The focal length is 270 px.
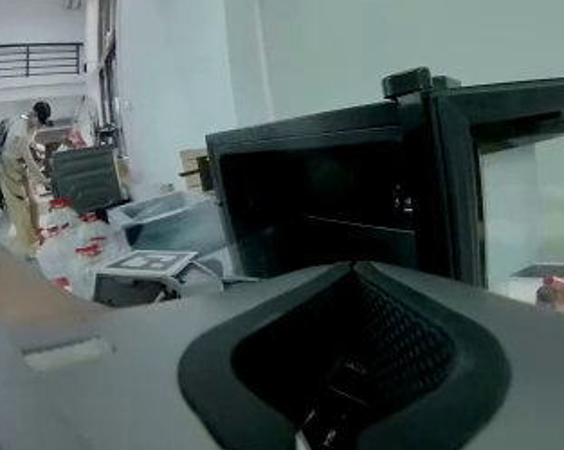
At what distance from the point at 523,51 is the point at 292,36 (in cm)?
88.1

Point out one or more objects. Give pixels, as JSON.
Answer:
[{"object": "fridge", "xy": [327, 182]}]

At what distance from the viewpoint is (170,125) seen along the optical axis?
5.602 ft

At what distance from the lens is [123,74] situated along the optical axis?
237.8cm

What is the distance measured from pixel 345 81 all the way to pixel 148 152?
1890 mm

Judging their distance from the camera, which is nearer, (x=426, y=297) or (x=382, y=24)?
(x=426, y=297)

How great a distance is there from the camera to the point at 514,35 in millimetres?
408

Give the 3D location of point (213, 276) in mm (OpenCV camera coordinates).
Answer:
(-51, 39, 219)

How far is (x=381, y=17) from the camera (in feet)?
2.162

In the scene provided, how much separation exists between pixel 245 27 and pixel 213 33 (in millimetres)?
163

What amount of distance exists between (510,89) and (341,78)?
901mm

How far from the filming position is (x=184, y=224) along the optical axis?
111.0 cm

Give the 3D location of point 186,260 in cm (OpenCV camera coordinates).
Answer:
(-7.8, 3.0, 23.6)

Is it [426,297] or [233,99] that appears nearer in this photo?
[426,297]

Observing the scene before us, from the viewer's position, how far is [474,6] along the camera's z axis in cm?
44.3

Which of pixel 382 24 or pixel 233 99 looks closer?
pixel 382 24

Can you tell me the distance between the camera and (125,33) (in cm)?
214.1

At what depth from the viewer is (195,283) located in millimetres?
207
